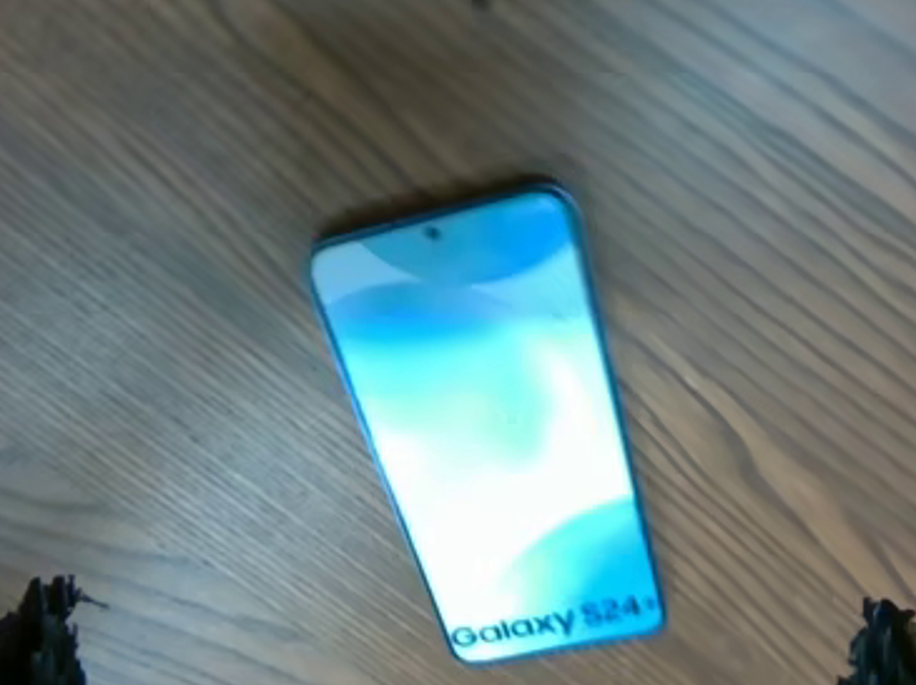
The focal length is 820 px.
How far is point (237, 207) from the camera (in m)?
0.224
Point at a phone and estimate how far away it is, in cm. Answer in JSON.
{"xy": [452, 287], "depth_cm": 22.3}
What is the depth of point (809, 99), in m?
0.209
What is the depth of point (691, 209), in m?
0.221
